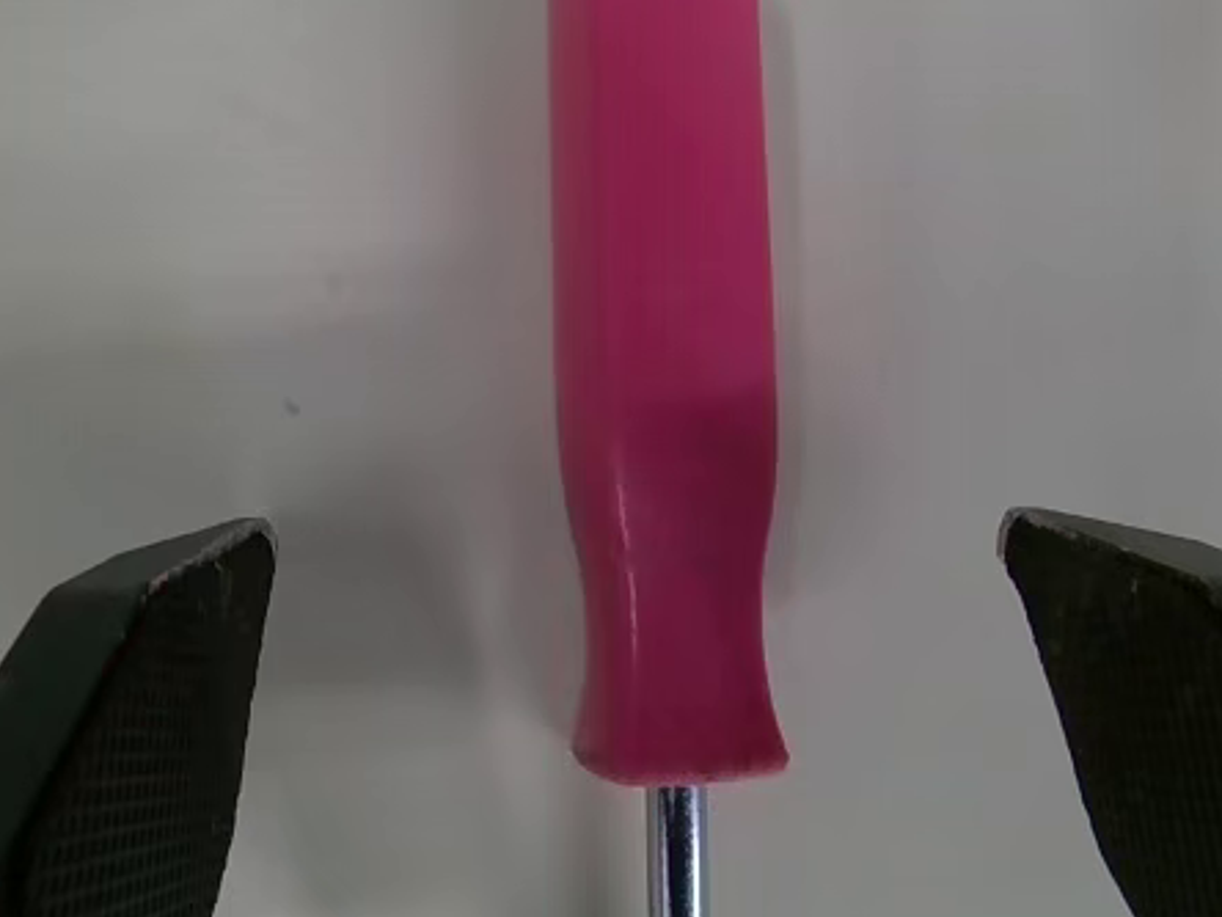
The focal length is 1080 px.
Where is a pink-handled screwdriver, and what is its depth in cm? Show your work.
Location: (656, 28)
Opposite edges: (571, 511), (772, 505)
Size in pixels = √((772 − 571)² + (511 − 505)²) = 201 px
True size ≈ 1.9 cm
Depth = focal length × true size ÷ size in pixels = 1080 × 1.9 ÷ 201 = 10.2 cm
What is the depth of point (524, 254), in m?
0.116
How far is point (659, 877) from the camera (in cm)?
10.7
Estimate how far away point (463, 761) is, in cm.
10.7
